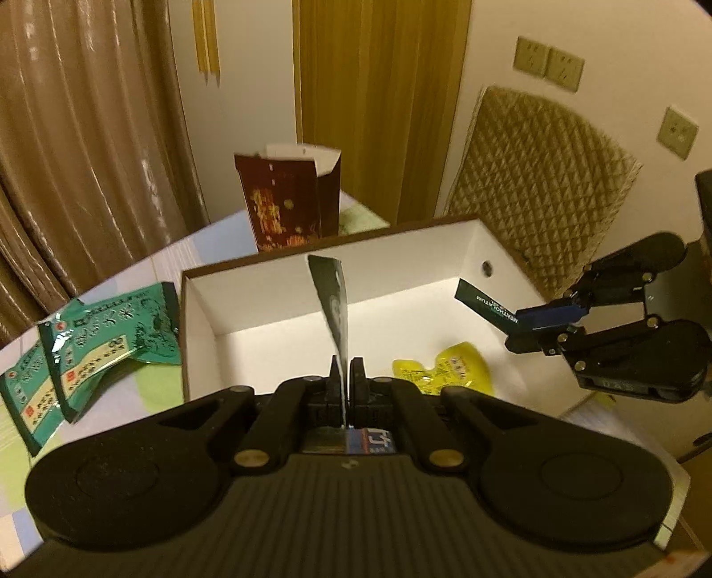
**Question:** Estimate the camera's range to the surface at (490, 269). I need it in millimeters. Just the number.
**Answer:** 380

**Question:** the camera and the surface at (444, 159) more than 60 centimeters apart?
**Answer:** Yes

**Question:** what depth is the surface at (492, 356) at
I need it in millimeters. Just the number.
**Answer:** 376

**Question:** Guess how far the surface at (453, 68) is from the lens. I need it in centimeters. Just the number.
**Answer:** 68.9

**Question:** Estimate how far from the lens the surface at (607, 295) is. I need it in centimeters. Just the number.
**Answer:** 17.6

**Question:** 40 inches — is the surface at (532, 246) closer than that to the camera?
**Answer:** Yes

